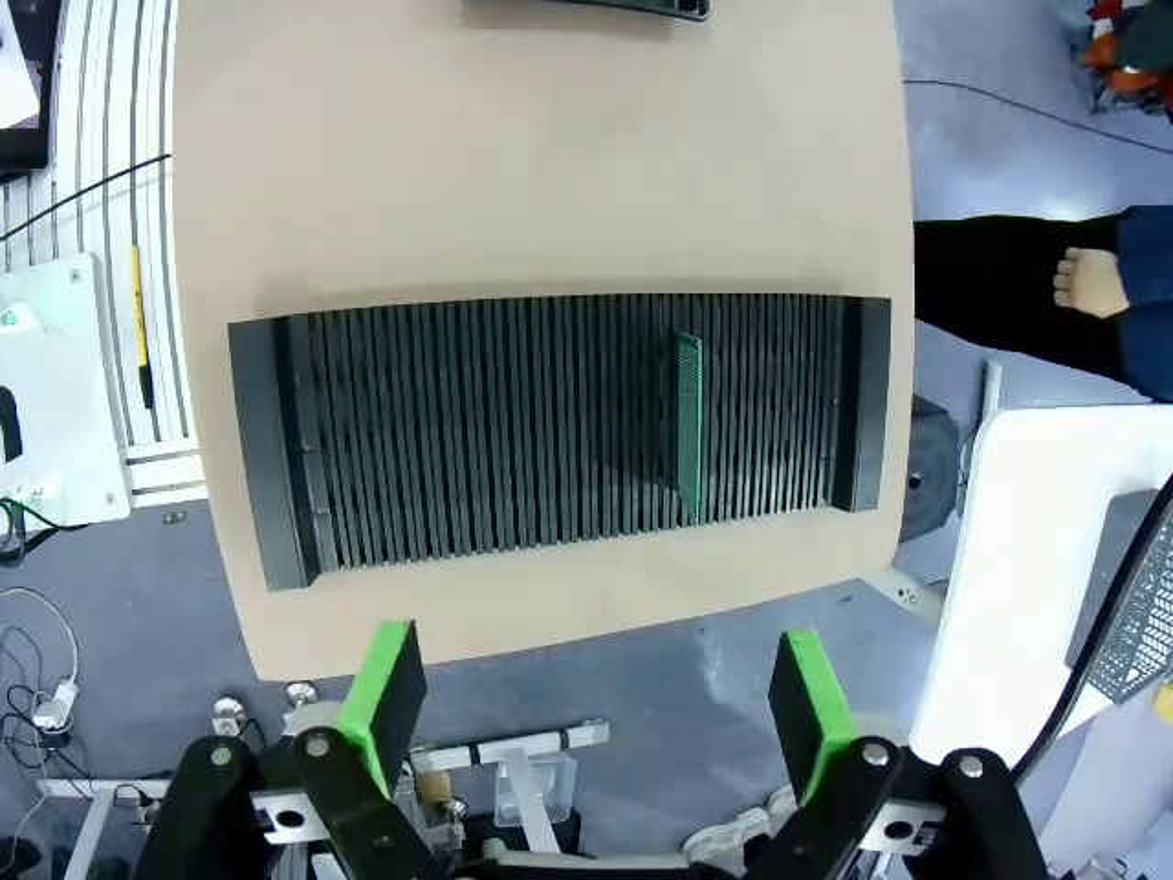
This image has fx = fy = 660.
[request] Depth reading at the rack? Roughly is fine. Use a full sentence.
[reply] The rack has a depth from the camera of 44cm.
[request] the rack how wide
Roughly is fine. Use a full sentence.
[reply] The width of the rack is 18cm.
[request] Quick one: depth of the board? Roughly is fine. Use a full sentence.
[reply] The board sits 44cm from the camera.
